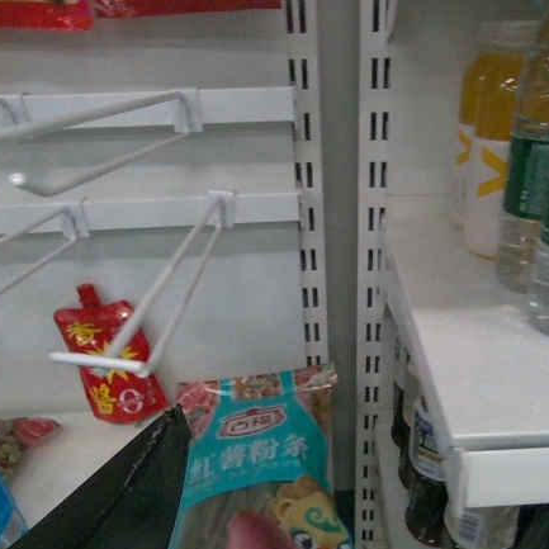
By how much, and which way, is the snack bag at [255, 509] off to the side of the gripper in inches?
3.5 in left.
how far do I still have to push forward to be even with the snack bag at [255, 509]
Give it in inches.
~9.1 in.
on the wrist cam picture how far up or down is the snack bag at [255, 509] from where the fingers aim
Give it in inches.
12.0 in down.
